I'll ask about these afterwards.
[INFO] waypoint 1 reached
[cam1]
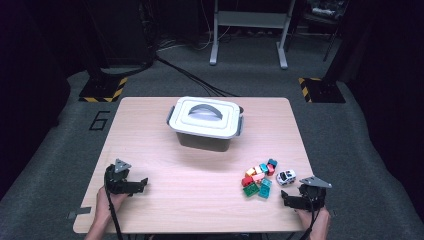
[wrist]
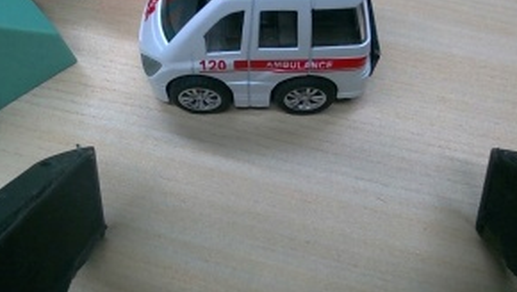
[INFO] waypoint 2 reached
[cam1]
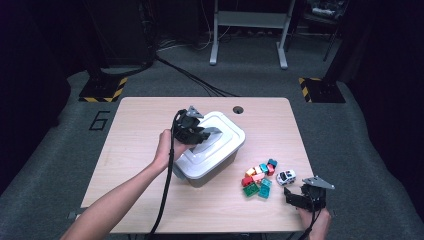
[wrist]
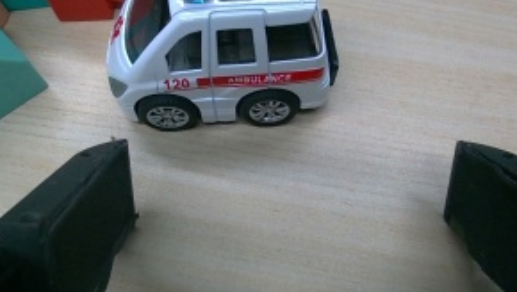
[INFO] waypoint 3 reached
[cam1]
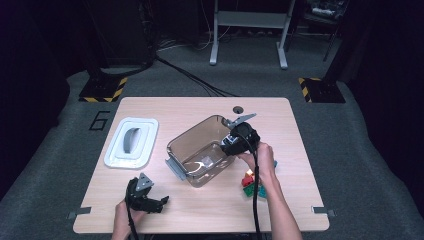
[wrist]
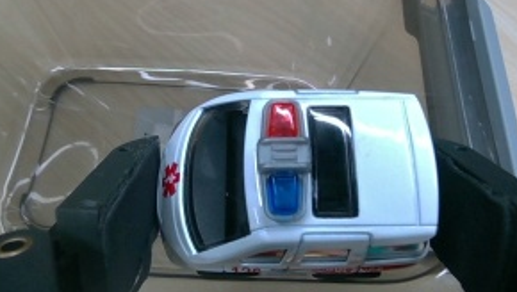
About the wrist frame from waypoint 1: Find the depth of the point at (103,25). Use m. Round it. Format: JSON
{"answer_m": 0.13}
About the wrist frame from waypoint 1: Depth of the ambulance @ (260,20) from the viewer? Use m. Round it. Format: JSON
{"answer_m": 0.09}
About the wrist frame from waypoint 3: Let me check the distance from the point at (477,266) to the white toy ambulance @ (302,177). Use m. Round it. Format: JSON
{"answer_m": 0.04}
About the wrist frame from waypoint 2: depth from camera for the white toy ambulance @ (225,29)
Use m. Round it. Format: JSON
{"answer_m": 0.09}
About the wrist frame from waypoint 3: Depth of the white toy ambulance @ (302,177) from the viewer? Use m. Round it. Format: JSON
{"answer_m": 0.08}
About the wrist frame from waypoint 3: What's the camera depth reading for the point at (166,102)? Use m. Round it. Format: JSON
{"answer_m": 0.26}
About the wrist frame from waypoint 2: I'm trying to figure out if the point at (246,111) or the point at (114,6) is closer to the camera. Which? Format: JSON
{"answer": "point at (246,111)"}
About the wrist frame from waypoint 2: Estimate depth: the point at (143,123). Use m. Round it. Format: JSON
{"answer_m": 0.11}
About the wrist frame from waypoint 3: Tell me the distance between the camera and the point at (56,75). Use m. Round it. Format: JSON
{"answer_m": 0.26}
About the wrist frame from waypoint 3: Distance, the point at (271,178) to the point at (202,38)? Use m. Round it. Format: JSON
{"answer_m": 0.22}
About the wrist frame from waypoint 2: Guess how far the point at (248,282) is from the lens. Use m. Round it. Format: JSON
{"answer_m": 0.09}
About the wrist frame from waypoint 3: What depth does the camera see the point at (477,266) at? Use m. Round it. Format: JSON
{"answer_m": 0.08}
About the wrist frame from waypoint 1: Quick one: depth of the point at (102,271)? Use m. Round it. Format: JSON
{"answer_m": 0.09}
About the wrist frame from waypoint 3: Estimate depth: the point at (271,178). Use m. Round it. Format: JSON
{"answer_m": 0.08}
